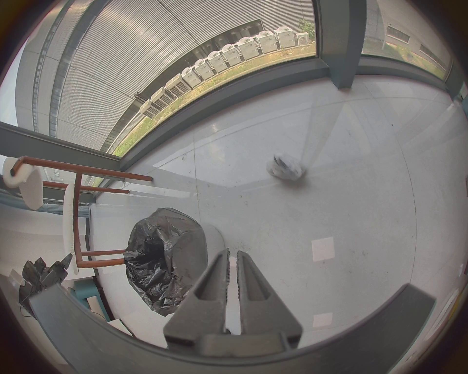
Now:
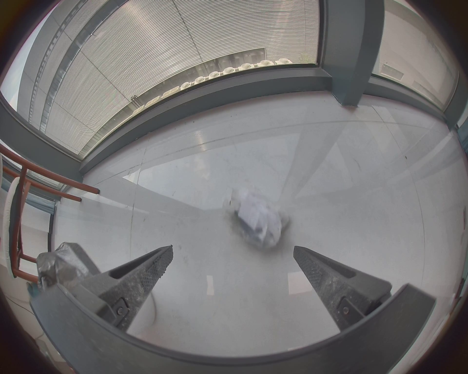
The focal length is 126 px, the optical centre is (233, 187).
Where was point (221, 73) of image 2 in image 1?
[245, 72]
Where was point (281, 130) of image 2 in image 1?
[296, 113]
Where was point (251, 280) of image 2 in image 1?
[287, 208]
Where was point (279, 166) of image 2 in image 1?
[296, 138]
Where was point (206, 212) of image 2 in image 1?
[254, 172]
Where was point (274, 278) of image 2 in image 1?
[301, 206]
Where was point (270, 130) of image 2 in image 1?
[288, 114]
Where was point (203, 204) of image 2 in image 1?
[251, 167]
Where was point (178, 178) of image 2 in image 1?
[229, 153]
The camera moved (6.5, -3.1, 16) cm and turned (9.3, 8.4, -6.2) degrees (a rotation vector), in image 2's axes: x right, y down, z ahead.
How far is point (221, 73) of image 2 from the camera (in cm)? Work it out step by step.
Same point in image 1: (245, 72)
Lens distortion: too large to triangulate
Depth by eye ≈ 29.9 cm
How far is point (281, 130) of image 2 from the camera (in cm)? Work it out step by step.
Same point in image 1: (296, 113)
Lens distortion: too large to triangulate
Depth by eye ≈ 27.3 cm
